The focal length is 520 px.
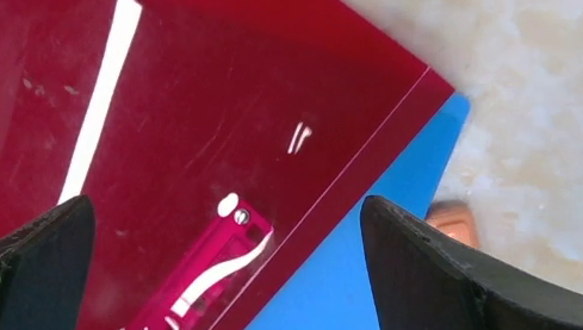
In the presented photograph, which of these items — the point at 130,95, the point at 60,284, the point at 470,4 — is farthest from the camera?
the point at 130,95

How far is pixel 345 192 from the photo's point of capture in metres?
0.26

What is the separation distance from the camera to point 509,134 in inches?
9.95

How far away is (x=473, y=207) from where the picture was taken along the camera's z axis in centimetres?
26.1

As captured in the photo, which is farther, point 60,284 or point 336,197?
point 336,197

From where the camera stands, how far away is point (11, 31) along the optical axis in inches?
10.68

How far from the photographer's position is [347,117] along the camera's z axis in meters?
0.25

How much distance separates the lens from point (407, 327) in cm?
11.5

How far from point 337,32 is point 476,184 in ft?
0.33

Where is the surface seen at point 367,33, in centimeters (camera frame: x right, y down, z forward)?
(3.6, -6.3, 24.8)

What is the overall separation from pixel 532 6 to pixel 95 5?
0.21 m

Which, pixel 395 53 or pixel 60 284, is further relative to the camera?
pixel 395 53

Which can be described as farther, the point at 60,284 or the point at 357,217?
the point at 357,217

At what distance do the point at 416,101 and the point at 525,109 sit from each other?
5.0cm

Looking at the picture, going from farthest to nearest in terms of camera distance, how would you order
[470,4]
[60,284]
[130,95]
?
[130,95], [470,4], [60,284]

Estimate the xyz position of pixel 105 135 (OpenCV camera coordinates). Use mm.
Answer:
(-101, -16, 272)

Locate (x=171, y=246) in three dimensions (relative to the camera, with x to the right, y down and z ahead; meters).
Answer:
(-0.065, 0.043, 0.273)

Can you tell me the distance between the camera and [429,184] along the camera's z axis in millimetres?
257

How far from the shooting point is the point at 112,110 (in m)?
0.27

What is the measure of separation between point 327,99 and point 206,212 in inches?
3.35

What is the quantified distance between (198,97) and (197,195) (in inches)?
2.04

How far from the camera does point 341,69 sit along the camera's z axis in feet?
0.82

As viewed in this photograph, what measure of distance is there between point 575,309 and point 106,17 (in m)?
0.25
